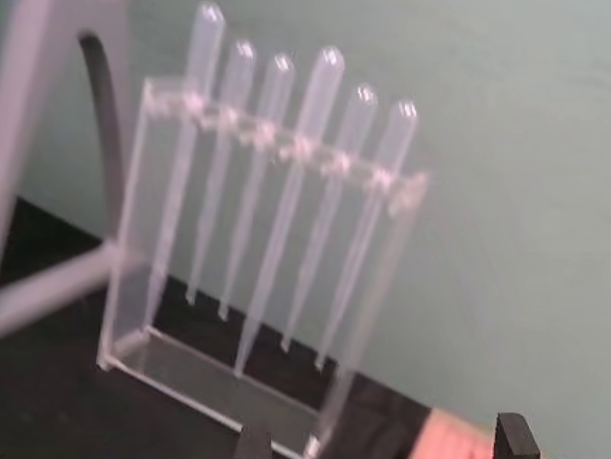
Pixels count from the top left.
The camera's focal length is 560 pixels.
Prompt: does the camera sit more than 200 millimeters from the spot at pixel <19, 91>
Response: Yes

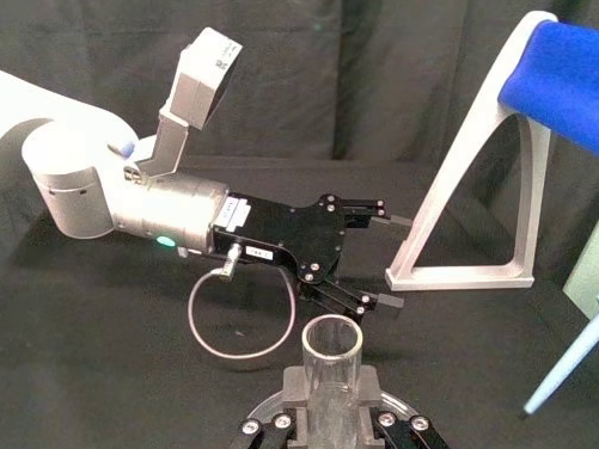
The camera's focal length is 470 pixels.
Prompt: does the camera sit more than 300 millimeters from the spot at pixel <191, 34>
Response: Yes

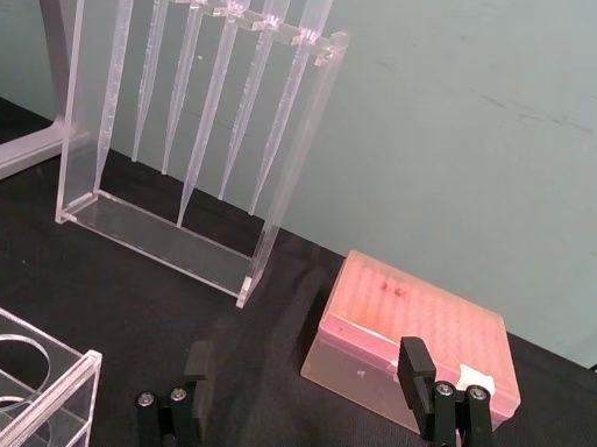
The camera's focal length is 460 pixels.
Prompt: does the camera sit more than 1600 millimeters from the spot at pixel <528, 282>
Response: No

